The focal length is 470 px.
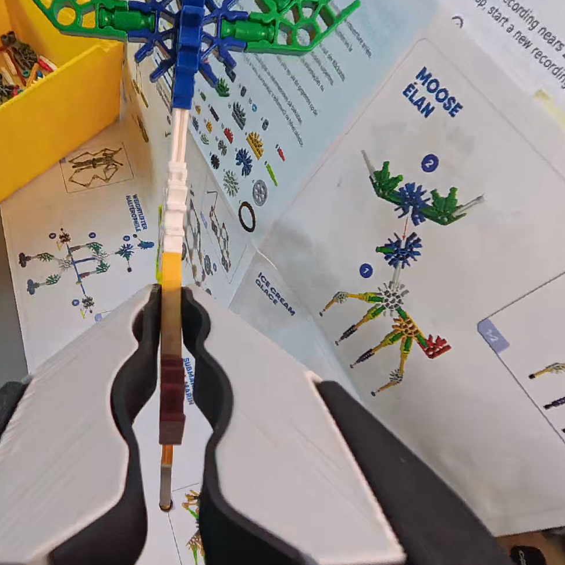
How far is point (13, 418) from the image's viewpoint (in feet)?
0.246

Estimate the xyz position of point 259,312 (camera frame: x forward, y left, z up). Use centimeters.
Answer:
(32.6, 1.9, -2.3)

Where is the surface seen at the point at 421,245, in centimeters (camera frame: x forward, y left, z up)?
(22.5, -5.6, 1.4)

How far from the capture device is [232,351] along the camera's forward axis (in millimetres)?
105

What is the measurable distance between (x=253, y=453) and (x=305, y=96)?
8.64 inches

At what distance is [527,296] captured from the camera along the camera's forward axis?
7.94 inches

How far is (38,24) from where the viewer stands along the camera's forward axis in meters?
0.500

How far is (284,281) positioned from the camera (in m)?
0.292

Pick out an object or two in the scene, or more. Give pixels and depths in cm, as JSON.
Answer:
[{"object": "propped instruction sheet", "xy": [464, 265], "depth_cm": 21.5}, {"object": "rod model", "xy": [185, 24], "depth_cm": 13.9}]

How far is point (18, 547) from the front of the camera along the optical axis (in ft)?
0.178

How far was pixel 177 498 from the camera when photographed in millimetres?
337

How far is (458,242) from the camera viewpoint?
0.706 feet
